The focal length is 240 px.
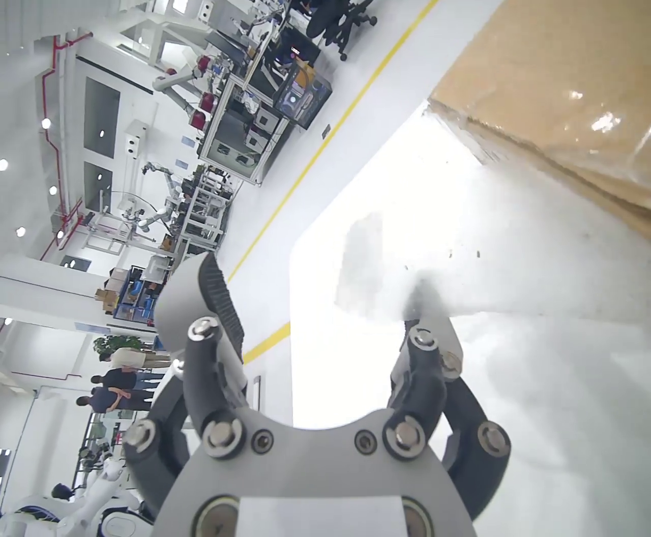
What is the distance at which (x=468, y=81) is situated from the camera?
10.7 cm

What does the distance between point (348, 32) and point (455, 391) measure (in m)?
3.137

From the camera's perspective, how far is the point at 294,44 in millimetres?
2931

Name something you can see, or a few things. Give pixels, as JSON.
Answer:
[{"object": "pale translucent strip", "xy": [361, 270]}]

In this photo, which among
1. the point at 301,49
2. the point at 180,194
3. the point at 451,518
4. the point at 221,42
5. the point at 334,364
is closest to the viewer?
the point at 451,518

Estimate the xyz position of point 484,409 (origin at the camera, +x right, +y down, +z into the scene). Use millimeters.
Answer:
(143, 118, 200)

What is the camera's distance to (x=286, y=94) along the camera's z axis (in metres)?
2.378

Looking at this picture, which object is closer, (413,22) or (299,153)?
(413,22)

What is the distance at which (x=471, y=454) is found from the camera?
67 mm

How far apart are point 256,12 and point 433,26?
4.590 m

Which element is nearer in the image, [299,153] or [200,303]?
[200,303]

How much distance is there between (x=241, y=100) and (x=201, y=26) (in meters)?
3.275

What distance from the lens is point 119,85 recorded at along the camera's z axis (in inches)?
192.07

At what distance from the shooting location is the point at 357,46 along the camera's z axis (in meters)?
2.151

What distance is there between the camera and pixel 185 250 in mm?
4496

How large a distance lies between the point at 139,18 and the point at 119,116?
2.037 m

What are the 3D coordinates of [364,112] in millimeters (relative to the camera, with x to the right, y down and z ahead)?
(340, -1160, 1737)

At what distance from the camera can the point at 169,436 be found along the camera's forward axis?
2.82 inches
